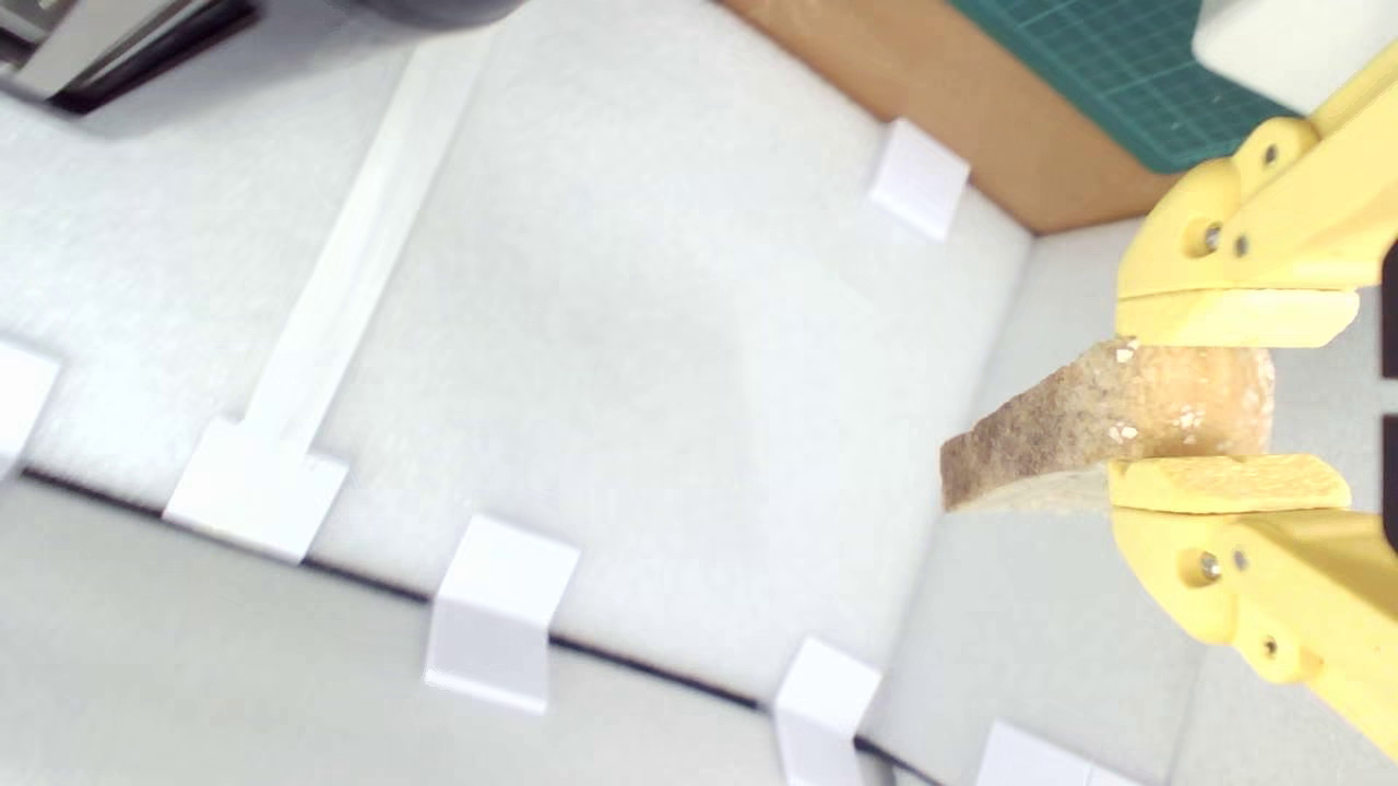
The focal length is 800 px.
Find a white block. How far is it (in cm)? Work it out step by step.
Position in the image: (920, 181)
Endpoints: (896, 215), (941, 144)
Apparent size = √((941 - 896)² + (215 - 144)²) = 84 px
Physical size ≈ 6.3 cm
Distance = focal length × physical size / apparent size = 800 × 6.3 / 84 = 60.0 cm
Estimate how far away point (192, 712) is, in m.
0.348
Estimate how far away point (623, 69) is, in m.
0.500
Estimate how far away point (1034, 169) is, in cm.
58.4
